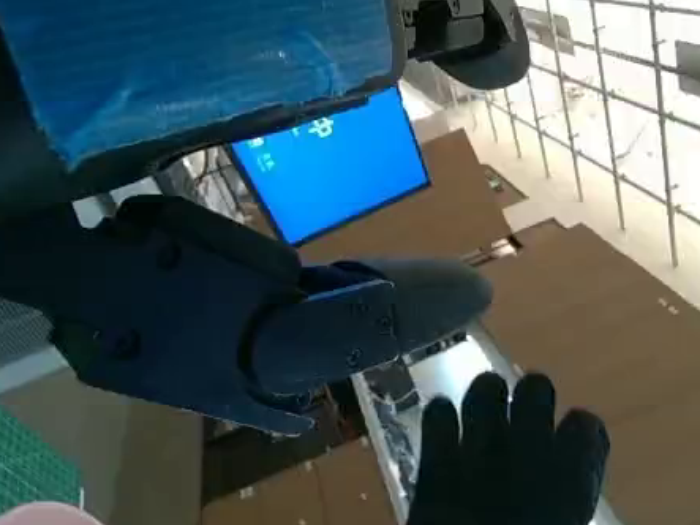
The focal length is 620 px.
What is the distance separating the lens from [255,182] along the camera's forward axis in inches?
53.63

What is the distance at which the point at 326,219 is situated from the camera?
1427 millimetres

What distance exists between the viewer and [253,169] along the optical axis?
4.429 ft

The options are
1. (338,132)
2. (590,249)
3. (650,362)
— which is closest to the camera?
(338,132)

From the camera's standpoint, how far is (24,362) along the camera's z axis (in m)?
1.494

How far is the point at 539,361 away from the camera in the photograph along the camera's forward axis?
10.209ft

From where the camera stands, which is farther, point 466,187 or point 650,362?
point 466,187

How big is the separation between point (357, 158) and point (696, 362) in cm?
222.9

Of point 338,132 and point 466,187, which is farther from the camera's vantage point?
point 466,187

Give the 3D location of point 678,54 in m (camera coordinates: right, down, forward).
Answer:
(1.854, -1.175, 3.315)

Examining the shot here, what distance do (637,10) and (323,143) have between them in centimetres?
309.9

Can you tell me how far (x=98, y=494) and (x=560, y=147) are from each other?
4127 mm

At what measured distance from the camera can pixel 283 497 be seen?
2863 mm

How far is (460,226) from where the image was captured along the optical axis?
413.8cm

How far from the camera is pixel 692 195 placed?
12.129 feet

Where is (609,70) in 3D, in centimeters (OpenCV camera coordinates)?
(175.5, -130.2, 403.3)

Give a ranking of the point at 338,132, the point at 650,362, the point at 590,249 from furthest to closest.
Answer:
the point at 590,249 → the point at 650,362 → the point at 338,132

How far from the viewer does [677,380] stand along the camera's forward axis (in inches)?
106.86

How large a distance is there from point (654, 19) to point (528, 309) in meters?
1.833

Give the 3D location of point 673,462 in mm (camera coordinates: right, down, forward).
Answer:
(1306, 809, 2384)

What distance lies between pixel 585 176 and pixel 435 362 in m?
2.105

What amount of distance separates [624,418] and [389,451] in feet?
3.710

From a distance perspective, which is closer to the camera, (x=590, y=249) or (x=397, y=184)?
(x=397, y=184)
